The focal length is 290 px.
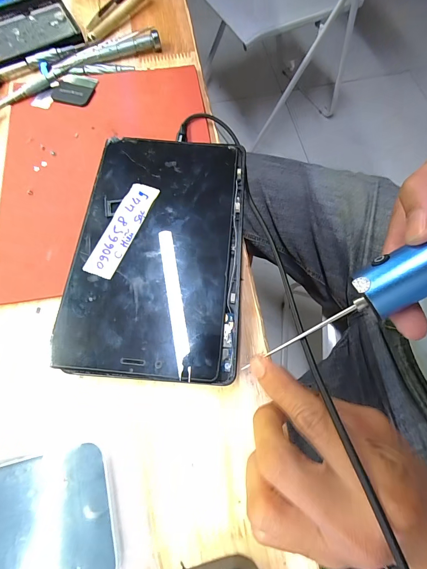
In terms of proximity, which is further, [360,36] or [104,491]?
[360,36]

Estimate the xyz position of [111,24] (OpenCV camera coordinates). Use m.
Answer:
(-0.118, -0.300, 0.339)

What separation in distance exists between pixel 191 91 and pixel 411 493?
0.362 metres

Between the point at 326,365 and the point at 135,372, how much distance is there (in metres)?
0.307

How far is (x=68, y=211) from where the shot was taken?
0.257 m

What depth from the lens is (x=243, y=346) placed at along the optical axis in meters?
0.223

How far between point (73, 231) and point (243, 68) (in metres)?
1.293

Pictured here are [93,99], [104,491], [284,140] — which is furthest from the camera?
[284,140]

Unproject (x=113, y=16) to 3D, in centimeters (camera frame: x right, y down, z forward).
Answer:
(-11.6, -31.3, 34.3)

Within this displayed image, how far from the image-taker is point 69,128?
0.287 meters

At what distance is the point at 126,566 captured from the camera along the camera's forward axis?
168mm

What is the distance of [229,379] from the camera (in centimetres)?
20.3

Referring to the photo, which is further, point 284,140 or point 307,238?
point 284,140

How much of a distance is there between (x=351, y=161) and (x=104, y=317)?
4.446ft

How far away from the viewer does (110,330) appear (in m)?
0.210

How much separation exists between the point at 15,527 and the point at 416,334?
0.252 m

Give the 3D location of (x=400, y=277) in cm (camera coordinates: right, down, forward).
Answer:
(10.2, -0.4, 16.0)

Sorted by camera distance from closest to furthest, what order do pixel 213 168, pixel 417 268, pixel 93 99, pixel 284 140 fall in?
1. pixel 417 268
2. pixel 213 168
3. pixel 93 99
4. pixel 284 140

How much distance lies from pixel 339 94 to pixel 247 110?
37.5cm

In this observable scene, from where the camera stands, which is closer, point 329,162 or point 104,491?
point 104,491

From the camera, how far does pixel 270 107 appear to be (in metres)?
1.291

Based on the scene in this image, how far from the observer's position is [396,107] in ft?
4.104

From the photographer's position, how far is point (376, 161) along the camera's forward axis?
1.256 m
